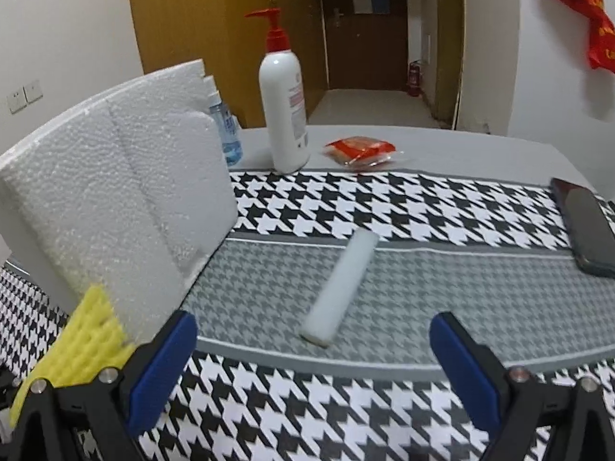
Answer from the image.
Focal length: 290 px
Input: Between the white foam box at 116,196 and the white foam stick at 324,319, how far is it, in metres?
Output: 0.149
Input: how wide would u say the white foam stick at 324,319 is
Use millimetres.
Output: 22
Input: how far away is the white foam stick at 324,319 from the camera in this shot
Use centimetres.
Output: 18.2
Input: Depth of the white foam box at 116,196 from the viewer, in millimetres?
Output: 138
